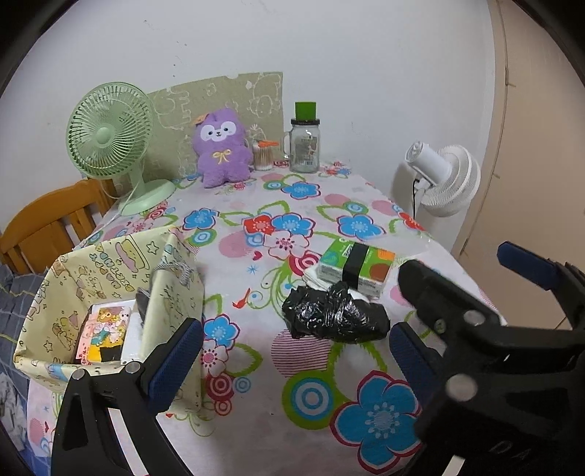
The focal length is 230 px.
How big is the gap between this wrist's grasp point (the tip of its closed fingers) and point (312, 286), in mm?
122

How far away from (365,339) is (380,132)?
73.0 cm

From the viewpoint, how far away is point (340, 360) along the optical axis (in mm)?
193

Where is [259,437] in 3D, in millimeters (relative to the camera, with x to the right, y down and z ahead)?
(-29, 148, 139)

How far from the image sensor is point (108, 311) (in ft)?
0.62

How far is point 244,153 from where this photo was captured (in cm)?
50.3

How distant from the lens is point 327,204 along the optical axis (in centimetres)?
42.1

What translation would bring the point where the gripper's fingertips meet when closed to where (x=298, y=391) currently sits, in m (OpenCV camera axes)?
(0.003, 0.084, 0.042)

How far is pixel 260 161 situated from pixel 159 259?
43.8cm

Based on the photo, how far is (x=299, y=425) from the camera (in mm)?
148

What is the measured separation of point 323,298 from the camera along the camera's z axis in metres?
0.21

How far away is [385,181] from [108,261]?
885mm

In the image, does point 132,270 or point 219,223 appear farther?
point 219,223

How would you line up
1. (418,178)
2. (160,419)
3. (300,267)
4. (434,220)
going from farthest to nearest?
(434,220)
(418,178)
(300,267)
(160,419)

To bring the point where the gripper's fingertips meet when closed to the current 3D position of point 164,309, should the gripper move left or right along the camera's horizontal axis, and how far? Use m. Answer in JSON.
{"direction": "left", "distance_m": 0.089}

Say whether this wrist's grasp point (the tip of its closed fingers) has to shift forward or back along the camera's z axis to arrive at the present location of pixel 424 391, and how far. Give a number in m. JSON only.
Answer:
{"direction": "back", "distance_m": 0.066}

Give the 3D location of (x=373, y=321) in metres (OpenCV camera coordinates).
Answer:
(0.074, 0.061, 0.196)

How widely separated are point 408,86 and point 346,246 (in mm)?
753

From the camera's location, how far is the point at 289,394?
0.558 ft

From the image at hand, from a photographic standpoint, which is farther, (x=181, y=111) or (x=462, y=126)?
(x=462, y=126)

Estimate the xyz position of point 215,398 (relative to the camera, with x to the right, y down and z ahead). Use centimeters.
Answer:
(-7.1, 12.8, 16.4)

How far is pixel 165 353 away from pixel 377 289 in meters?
0.19

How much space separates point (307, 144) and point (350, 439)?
56.2 cm

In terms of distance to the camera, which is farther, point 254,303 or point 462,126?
point 462,126

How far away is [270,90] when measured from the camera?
19.87 inches

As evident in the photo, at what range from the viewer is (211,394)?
167mm

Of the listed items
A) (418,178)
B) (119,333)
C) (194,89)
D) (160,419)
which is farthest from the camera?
(418,178)
